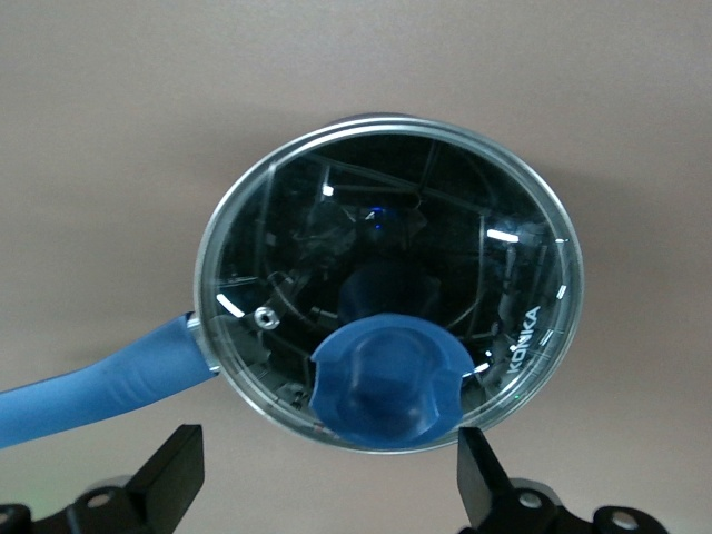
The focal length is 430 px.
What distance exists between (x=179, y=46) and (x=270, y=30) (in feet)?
0.160

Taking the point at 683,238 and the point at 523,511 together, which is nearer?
the point at 523,511

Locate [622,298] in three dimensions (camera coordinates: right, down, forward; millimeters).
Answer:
(175, 18, 285)

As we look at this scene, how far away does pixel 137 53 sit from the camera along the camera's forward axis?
225 millimetres

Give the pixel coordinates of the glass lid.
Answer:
(389, 278)

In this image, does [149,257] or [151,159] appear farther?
[149,257]

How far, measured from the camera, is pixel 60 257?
278 mm

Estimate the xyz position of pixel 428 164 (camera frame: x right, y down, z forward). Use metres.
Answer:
(0.030, -0.046, 0.186)

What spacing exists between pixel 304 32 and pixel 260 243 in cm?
11.4

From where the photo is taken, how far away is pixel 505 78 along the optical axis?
0.228 meters

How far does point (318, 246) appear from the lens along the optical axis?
0.202 metres

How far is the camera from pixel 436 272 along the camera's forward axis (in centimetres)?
20.6

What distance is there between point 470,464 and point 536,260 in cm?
10.3

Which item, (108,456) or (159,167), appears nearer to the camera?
(159,167)

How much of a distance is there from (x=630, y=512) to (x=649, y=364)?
26.0 centimetres

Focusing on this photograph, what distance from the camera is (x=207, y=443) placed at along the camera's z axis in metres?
0.351

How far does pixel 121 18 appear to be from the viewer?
0.218 meters

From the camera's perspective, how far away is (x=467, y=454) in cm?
13.4
